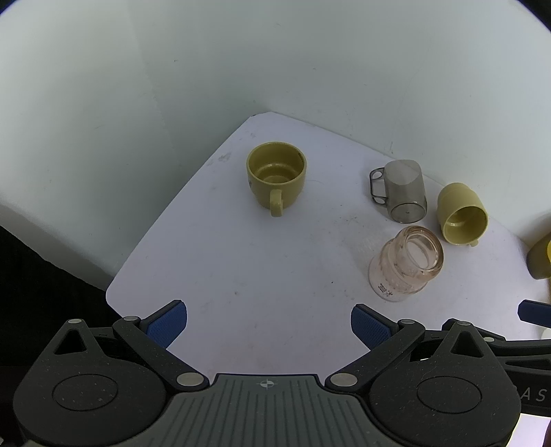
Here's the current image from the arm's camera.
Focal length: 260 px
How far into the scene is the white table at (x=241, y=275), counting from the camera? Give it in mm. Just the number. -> 378
